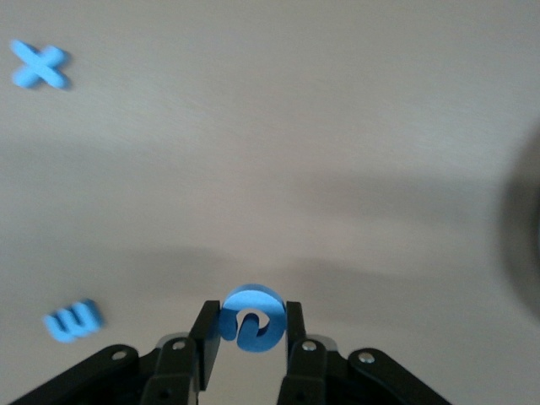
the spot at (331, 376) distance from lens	10.7 cm
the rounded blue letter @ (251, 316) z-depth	15.5 cm
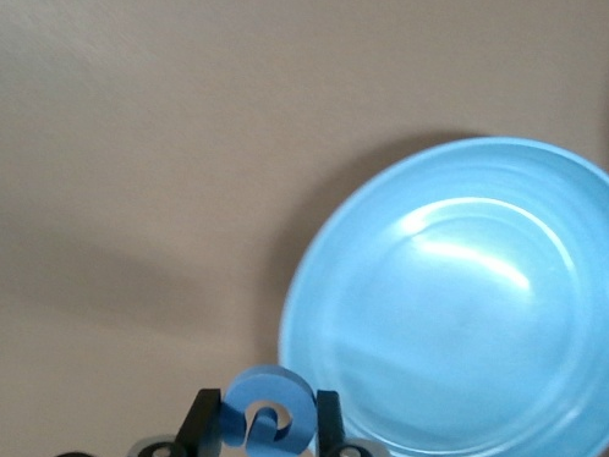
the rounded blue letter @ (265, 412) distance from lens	15.1 cm
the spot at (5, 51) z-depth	20.9 cm
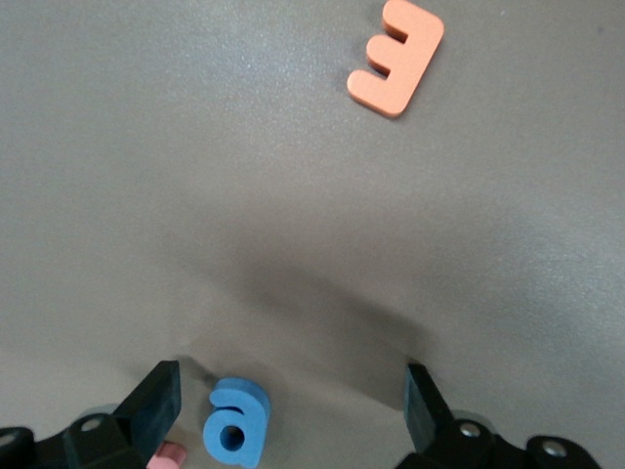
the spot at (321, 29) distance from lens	12.5 cm
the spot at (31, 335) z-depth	15.4 cm
